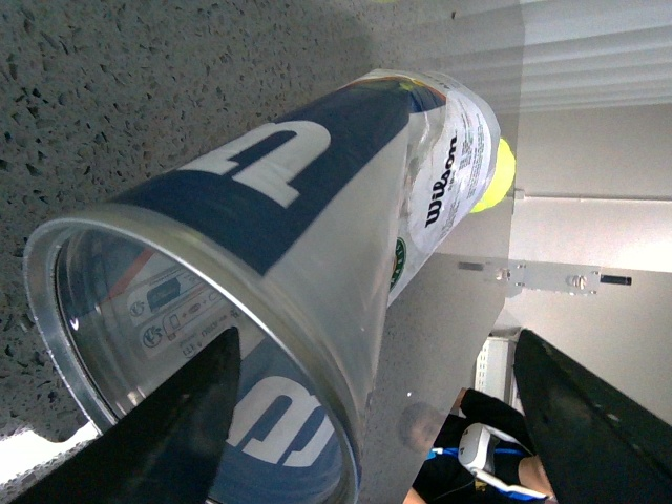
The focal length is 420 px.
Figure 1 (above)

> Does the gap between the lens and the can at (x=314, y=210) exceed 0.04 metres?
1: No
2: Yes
2
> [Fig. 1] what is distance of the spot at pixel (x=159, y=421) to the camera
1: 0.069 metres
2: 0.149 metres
1
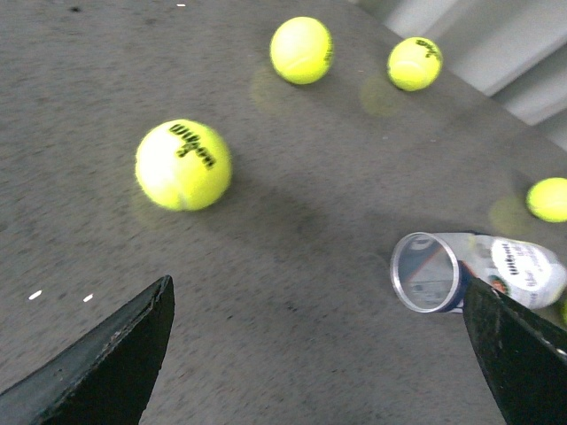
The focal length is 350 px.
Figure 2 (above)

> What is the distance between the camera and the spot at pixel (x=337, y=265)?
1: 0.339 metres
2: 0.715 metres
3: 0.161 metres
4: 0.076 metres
1
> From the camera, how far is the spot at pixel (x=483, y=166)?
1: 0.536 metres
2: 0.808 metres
1
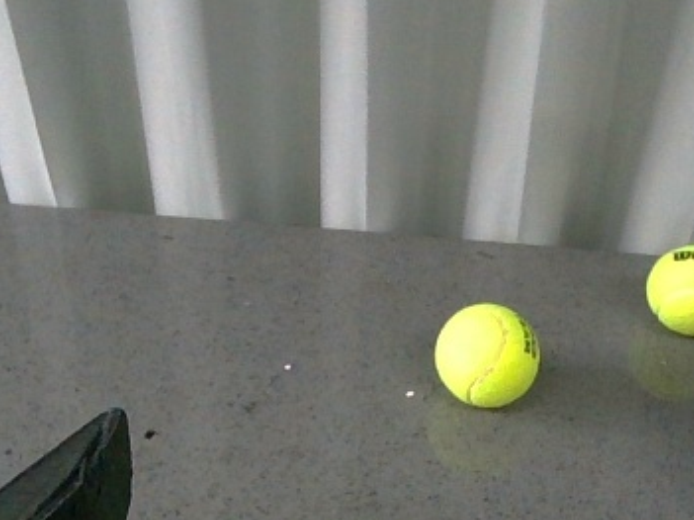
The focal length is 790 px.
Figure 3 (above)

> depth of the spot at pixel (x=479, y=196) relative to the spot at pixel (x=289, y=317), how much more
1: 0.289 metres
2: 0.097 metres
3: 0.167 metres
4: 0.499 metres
2
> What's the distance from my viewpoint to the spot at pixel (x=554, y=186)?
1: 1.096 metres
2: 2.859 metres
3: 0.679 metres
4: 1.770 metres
3
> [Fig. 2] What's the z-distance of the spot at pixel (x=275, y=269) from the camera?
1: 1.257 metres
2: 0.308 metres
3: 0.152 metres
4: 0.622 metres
2
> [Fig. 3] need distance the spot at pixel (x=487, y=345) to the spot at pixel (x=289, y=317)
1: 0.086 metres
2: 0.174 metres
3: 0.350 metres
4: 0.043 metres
2
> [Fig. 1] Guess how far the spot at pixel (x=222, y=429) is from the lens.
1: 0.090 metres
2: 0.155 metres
1
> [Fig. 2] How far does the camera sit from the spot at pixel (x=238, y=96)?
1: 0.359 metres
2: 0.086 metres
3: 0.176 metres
1
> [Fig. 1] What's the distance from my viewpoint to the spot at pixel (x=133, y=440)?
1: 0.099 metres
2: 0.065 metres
2
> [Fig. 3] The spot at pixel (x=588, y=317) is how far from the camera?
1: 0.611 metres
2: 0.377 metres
1
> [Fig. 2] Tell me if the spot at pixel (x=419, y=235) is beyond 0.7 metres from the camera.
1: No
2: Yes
1
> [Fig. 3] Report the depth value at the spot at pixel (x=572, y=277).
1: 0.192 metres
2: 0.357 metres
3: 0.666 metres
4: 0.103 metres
3
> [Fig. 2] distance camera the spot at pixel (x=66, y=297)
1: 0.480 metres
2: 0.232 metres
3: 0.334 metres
2
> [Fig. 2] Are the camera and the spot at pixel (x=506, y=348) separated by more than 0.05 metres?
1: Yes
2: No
1
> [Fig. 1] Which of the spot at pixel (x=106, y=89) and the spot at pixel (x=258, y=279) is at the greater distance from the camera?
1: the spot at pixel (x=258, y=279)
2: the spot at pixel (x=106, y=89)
2
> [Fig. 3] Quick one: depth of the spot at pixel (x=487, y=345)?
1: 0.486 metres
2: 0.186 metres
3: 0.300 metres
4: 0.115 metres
1
